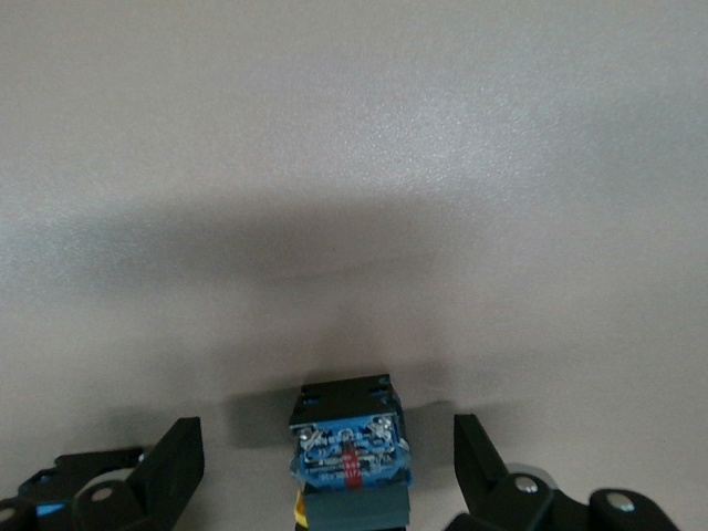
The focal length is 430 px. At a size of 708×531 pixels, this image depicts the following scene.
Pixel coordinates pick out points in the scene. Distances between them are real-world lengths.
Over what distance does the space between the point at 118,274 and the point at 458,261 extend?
118 mm

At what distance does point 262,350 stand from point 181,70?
0.097 m

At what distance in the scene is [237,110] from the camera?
0.458ft

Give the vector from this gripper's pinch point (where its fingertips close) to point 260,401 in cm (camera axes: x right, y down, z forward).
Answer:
(-2.4, -1.1, -0.7)

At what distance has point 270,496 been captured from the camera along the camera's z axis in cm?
16.2

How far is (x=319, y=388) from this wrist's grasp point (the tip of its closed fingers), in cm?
2.1

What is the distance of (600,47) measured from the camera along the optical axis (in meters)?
0.135

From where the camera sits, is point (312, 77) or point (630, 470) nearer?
point (312, 77)

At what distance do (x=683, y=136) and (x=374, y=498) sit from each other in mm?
152

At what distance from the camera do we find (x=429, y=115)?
139mm

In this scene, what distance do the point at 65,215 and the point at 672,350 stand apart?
0.715 ft

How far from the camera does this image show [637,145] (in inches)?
5.52

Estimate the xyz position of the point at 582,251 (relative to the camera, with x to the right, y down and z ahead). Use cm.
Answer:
(7.8, -0.5, 14.6)

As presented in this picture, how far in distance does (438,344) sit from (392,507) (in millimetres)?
54

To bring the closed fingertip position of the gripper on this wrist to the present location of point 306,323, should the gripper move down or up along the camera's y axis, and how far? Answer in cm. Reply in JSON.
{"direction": "up", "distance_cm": 4.0}

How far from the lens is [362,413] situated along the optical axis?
131 mm

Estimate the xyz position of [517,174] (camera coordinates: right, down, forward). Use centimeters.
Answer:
(5.3, -3.1, 14.2)

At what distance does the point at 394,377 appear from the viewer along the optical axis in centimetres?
15.5

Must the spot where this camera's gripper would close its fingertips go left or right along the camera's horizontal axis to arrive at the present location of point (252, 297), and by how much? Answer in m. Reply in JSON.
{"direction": "left", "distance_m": 0.026}

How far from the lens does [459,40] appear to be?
0.135m

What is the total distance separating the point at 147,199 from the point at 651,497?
0.702 feet

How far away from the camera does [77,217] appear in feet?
0.478

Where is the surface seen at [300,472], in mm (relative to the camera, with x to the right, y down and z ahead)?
(-17, 62, 128)
